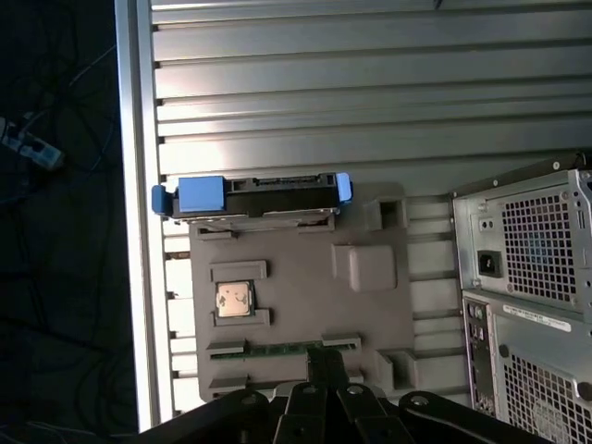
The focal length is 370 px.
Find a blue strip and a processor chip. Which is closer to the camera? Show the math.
Blue strip: pixel (200, 193), depth ≈ 21.4 cm
Processor chip: pixel (233, 295), depth ≈ 35.5 cm
Compare the depths: 21.4 < 35.5
Closer to the camera: blue strip
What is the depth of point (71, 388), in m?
1.154
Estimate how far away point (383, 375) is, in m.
0.343
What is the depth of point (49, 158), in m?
1.158
